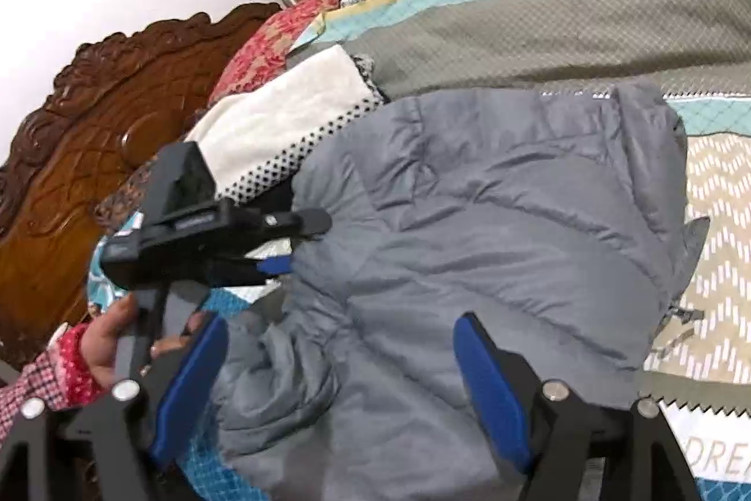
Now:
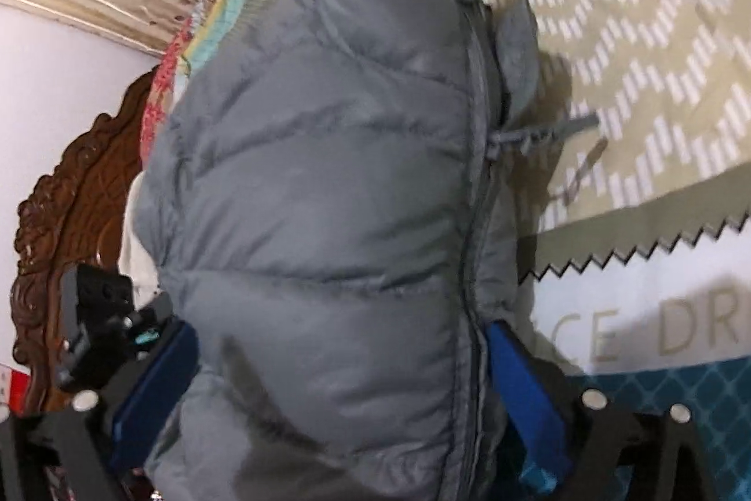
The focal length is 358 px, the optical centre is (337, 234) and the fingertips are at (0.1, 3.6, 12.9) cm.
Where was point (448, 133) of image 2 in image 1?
[663, 291]
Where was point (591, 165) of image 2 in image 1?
[681, 343]
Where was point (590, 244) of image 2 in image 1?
[665, 389]
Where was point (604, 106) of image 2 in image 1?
[703, 315]
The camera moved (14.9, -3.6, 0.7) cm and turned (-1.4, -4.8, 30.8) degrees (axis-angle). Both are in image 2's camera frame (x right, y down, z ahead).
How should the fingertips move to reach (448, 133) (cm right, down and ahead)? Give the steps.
Same point in image 1: (663, 291)
Lens distortion: too large to triangulate
Estimated depth: about 11.9 cm
Right of the camera: about 3.9 cm
Down from the camera: about -3.6 cm
Offset = (right, down, depth) - fingertips = (3.9, -3.6, 11.9) - (0.1, 3.6, 12.9) = (3.8, -7.2, -1.0) cm
If I closed now, would that point be between the fingertips? no
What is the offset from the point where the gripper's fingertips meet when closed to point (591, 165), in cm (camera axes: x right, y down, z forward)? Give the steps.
Same point in image 1: (681, 343)
Lens distortion: too large to triangulate
Estimated depth: about 11.7 cm
Right of the camera: about 10.4 cm
Down from the camera: about -2.8 cm
Offset = (right, down, depth) - fingertips = (10.4, -2.8, 11.7) - (0.1, 3.6, 12.9) = (10.3, -6.4, -1.2) cm
If I closed now, would that point be between the fingertips? no
